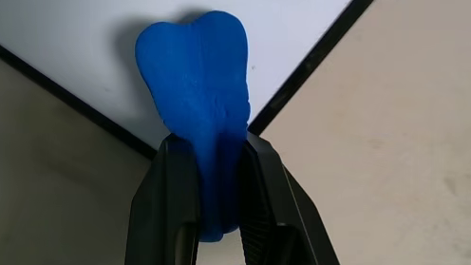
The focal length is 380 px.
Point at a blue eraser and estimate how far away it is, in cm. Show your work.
Location: (191, 65)
Edge pixels: (186, 24), (229, 231)
Apparent span = √((229 - 186)² + (231 - 24)²) = 211 px
Actual span ≈ 6.6 cm
Depth = focal length · actual span / apparent span = 380 · 6.6 / 211 = 11.9 cm
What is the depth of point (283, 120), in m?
0.15
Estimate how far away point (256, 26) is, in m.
0.14
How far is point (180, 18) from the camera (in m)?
0.14
